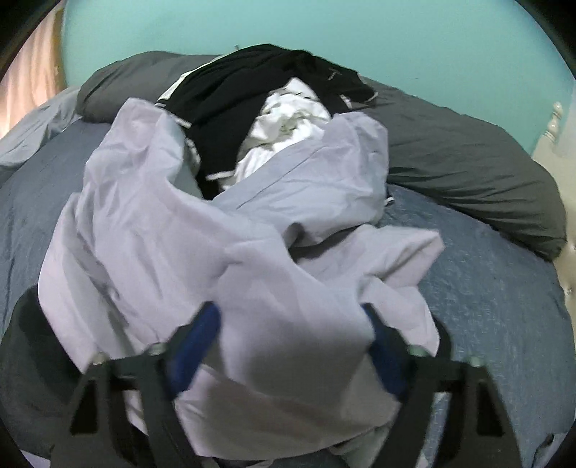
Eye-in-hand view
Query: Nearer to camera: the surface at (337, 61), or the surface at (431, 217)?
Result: surface at (431, 217)
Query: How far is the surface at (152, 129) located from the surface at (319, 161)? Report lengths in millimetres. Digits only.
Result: 202
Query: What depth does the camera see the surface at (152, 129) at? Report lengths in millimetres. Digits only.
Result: 201
